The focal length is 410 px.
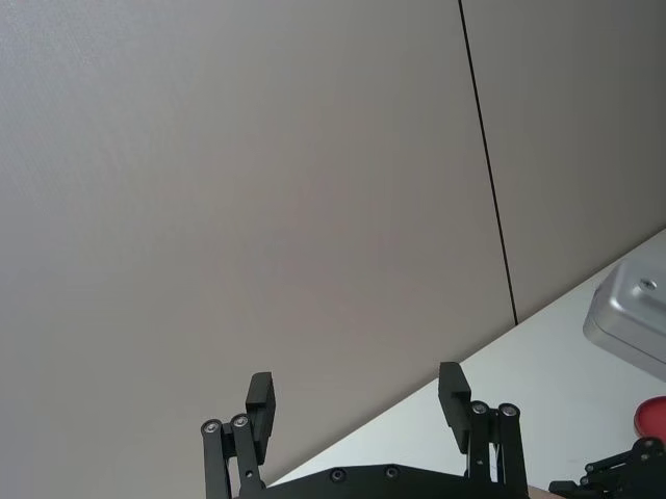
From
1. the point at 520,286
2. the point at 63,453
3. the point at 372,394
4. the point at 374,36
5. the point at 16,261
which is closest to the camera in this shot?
the point at 16,261

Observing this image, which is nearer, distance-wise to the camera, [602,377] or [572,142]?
[602,377]

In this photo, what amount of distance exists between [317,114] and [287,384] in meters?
0.25

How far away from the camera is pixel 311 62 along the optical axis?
0.35m

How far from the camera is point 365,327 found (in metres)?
0.41

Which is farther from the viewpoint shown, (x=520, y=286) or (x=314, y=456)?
(x=520, y=286)

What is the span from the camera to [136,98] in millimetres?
299

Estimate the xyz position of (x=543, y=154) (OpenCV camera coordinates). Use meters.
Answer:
(0.254, -0.108, 0.496)

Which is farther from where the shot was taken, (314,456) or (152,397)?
(314,456)

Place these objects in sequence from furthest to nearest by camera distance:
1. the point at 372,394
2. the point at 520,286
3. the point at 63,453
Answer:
1. the point at 520,286
2. the point at 372,394
3. the point at 63,453

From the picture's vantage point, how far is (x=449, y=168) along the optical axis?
0.43 meters

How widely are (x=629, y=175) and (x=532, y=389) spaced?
14.64 inches

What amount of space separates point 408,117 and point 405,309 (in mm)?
196

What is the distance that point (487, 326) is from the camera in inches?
19.36

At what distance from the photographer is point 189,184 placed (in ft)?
1.06

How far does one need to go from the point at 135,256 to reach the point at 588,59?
1.848 ft

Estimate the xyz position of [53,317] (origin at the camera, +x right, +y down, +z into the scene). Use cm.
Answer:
(-20.4, 5.4, 29.4)

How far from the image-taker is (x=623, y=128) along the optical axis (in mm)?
558

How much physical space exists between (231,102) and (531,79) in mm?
349

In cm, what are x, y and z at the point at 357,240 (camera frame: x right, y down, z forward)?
(2.2, -0.3, 39.8)

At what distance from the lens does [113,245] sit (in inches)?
12.02

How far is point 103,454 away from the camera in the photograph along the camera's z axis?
0.32 m

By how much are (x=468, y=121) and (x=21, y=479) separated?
0.50 meters
